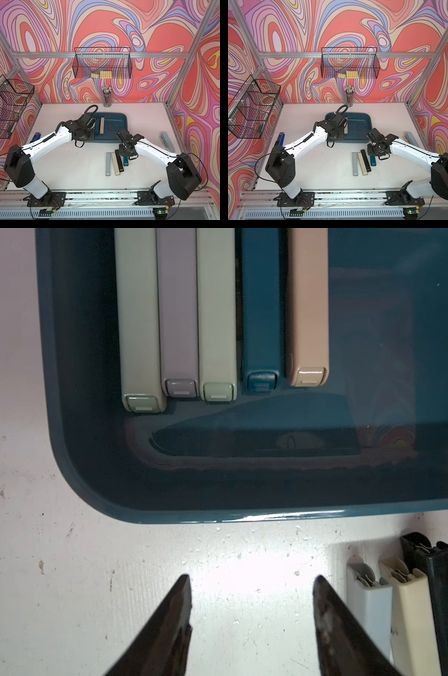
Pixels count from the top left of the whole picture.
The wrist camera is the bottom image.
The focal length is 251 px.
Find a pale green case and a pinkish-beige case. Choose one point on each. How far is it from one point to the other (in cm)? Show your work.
Pale green case: pixel (140, 325), depth: about 17.9 cm
Pinkish-beige case: pixel (309, 305), depth: about 18.8 cm
Offset in the image plane: about 12.4 cm
Depth offset = 18.8 - 17.9 = 0.9 cm
Distance = sqrt(offset in the image plane^2 + depth offset^2) = sqrt(12.4^2 + 0.9^2) = 12.4 cm
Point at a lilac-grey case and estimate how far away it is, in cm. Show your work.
Location: (178, 305)
Edge pixels: (159, 313), (197, 312)
Apparent span = sqrt((197 - 159)^2 + (313 - 312)^2) = 38 px
Actual span: about 2.8 cm
Depth = focal length * actual span / apparent span = 251 * 2.8 / 38 = 18.5 cm
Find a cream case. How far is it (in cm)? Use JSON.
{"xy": [410, 608], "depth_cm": 20.9}
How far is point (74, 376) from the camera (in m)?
0.146
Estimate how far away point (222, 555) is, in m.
0.222
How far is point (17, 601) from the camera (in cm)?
20.1
